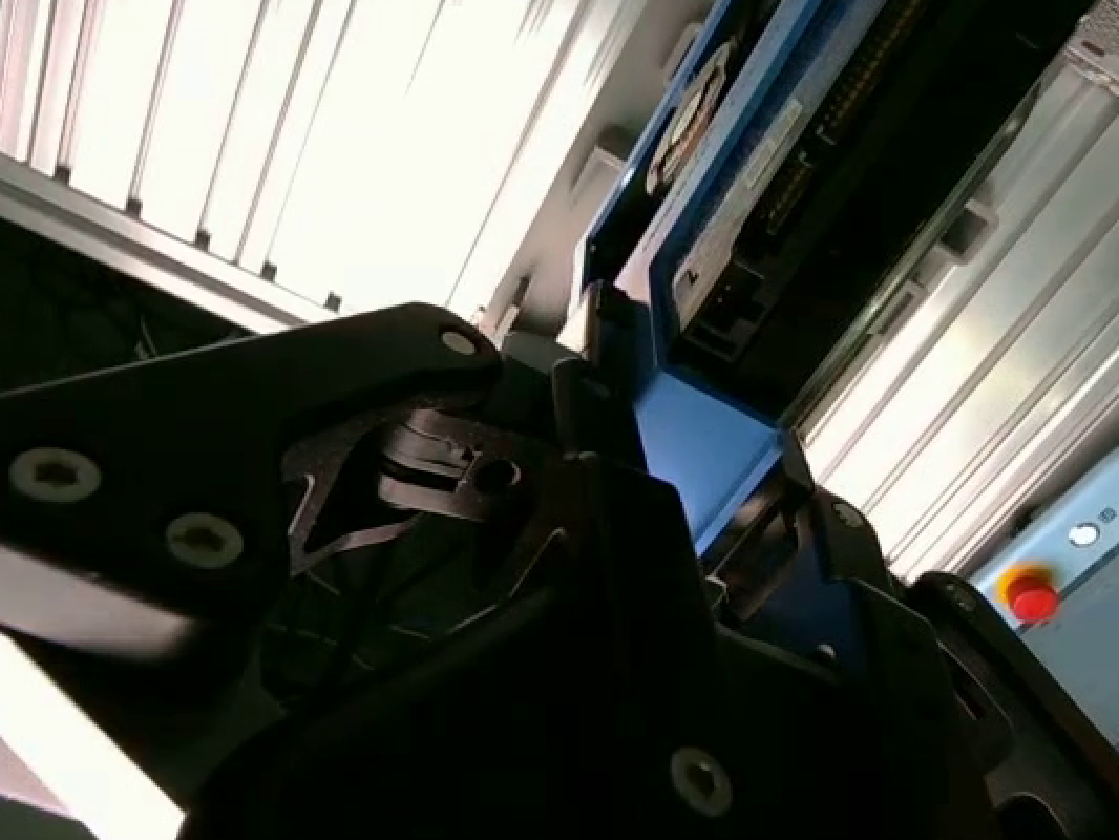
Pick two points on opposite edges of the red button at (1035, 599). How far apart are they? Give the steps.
True size ≈ 3.1 cm
Endpoints: (1006, 599), (1059, 599)
Size in pixels = 1059 - 1006 = 53 px
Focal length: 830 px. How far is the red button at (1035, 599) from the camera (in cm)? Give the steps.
Depth = focal length × true size / size in pixels = 830 × 3.1 / 53 = 48.5 cm
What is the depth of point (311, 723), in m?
0.064
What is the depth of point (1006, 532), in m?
0.549
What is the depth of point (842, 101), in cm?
12.2
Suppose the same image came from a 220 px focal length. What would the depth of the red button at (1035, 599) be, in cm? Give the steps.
Depth = focal length × true size / size in pixels = 220 × 3.1 / 53 = 12.9 cm
